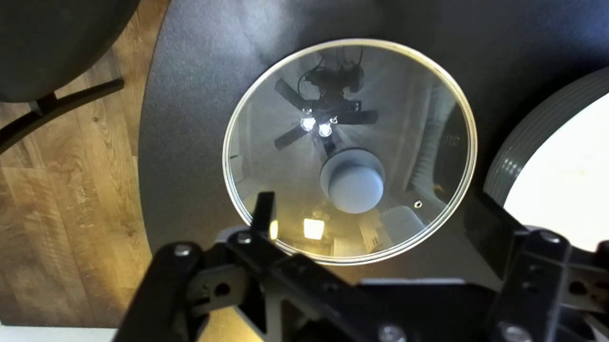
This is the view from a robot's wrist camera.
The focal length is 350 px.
Prompt: Edge to edge, how wide is the lid? Answer in centimetres. Leave out the unit.
Response: 26.3

Prompt: How distant is the lid seen at [349, 152] from the table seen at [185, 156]? Answer in centimetres. Leave out the unit.
Response: 17.2

Prompt: Along the viewing direction, how far away is the lid? Answer in centimetres. Leave out the unit.
Response: 34.3

